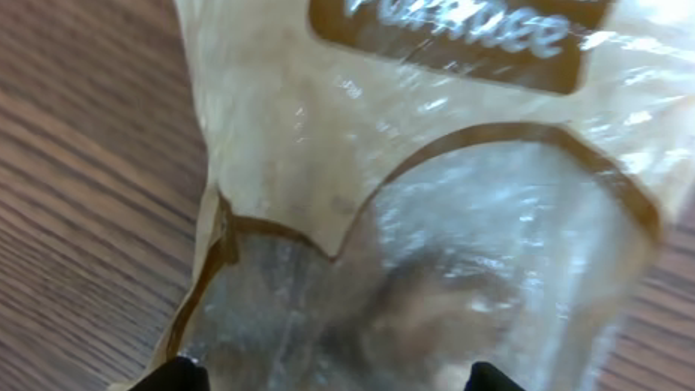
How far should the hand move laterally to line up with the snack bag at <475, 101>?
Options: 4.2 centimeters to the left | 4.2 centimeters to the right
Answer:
4.2 centimeters to the right
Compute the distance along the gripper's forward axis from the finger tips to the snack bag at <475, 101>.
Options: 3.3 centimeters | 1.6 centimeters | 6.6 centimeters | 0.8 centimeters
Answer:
6.6 centimeters
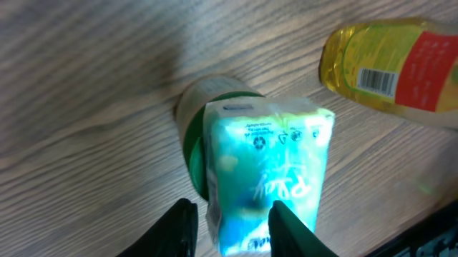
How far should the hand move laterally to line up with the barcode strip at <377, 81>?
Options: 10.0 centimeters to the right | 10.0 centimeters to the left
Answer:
10.0 centimeters to the right
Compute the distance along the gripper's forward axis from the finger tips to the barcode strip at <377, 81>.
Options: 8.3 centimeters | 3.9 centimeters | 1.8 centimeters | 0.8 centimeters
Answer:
8.3 centimeters
